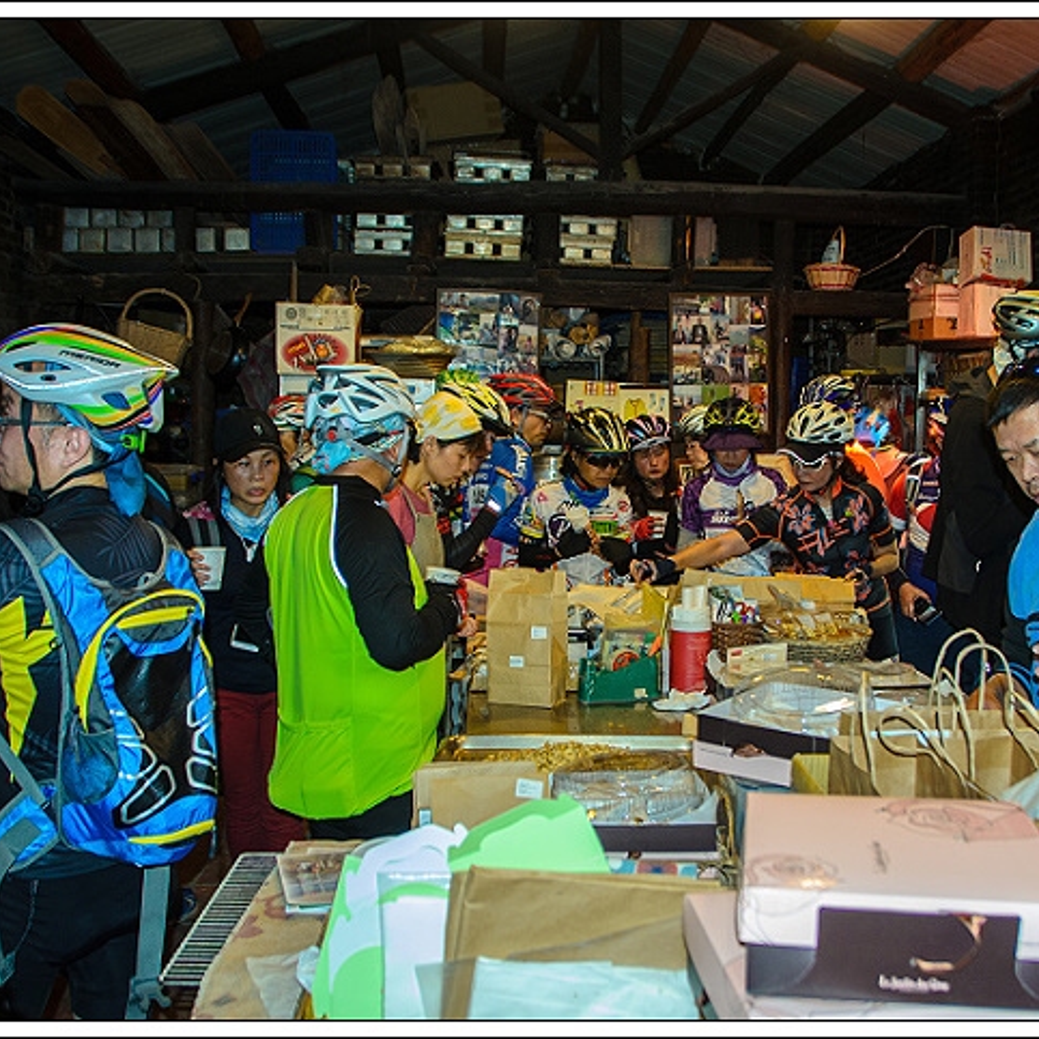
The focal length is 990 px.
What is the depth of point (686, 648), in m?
3.365
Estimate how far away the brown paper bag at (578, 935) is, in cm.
128.7
